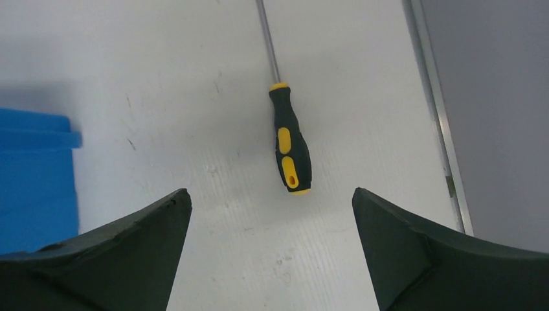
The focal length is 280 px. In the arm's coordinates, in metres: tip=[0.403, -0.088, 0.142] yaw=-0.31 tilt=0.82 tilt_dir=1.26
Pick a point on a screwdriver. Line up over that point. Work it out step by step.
Screwdriver: pixel (292, 150)
Going straight down, the gripper lands at: (273, 167)
Error right in the picture: about 0.016 m
Error up in the picture: about 0.018 m
Picture right, in the arm's axes = (cos(yaw), sin(yaw)) = (cos(-0.31), sin(-0.31)) = (0.952, -0.305)
Picture up, in the arm's axes = (-sin(yaw), cos(yaw)) = (0.305, 0.952)
Move = error right * picture right + error up * picture up = 0.016 * (0.952, -0.305) + 0.018 * (0.305, 0.952) = (0.021, 0.012) m
Goal = tip + move = (0.403, -0.088) + (0.021, 0.012) = (0.424, -0.076) m
Length of the move = sqrt(0.021^2 + 0.012^2) = 0.024 m
Lined up to begin with (within 0.02 m)? 0.024 >= 0.02, so no
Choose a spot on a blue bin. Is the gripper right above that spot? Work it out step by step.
Blue bin: pixel (39, 207)
Going straight down, the gripper lands at: (273, 167)
Error right in the picture: about -0.193 m
Error up in the picture: about -0.028 m
Picture right, in the arm's axes = (cos(yaw), sin(yaw)) = (cos(-0.31), sin(-0.31)) = (0.952, -0.305)
Picture up, in the arm's axes = (-sin(yaw), cos(yaw)) = (0.305, 0.952)
Move = error right * picture right + error up * picture up = -0.193 * (0.952, -0.305) + (-0.028) * (0.305, 0.952) = (-0.192, 0.032) m
Goal = tip + move = (0.403, -0.088) + (-0.192, 0.032) = (0.211, -0.056) m
Length of the move = sqrt((-0.192)^2 + 0.032^2) = 0.195 m
Lined up (within 0.02 m)? 0.195 >= 0.02, so no
